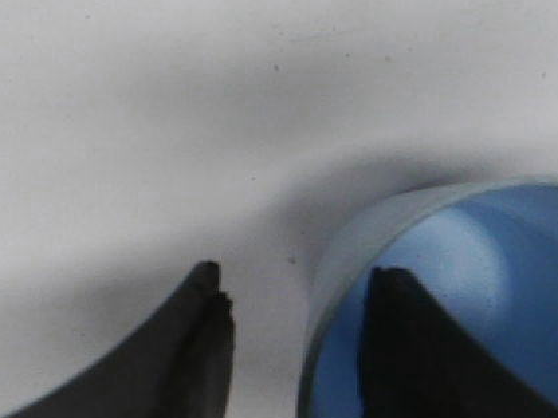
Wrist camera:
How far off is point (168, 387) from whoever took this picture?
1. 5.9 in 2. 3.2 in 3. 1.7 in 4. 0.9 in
2
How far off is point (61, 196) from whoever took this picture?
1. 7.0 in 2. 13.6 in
1
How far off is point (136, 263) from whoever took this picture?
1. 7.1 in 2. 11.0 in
1
